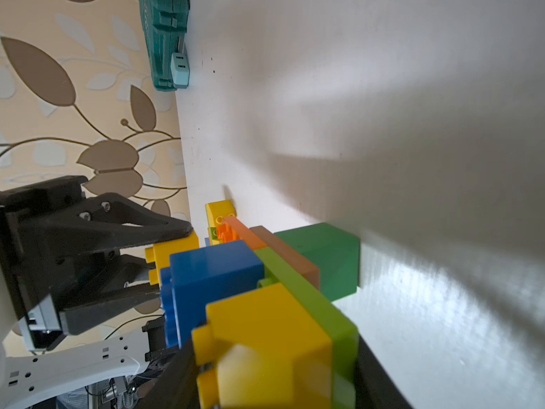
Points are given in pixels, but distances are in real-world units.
<question>Work out how far pixel (514, 349) is from pixel (45, 241).</question>
<answer>Approx. 9.5 inches</answer>
<question>Nearer to camera: pixel (528, 308), or pixel (238, 76)?</question>
<answer>Pixel (528, 308)</answer>
<question>At what distance from the camera does pixel (514, 349) appear?</question>
<answer>Approx. 3.3 inches</answer>
<question>Which has the larger distance to the camera, pixel (219, 358) or pixel (419, 237)?</question>
<answer>Pixel (419, 237)</answer>
